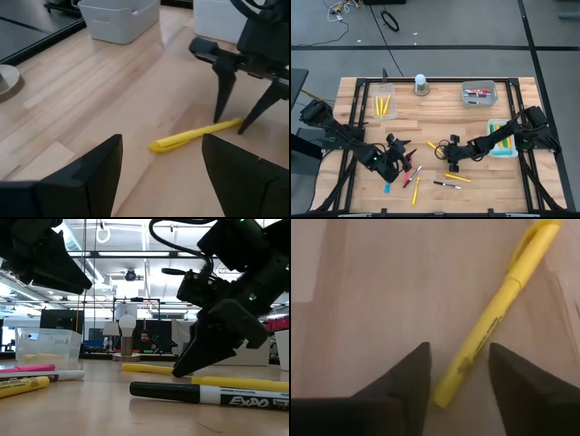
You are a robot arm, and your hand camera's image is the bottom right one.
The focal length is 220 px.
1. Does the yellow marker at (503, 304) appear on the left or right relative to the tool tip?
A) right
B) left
A)
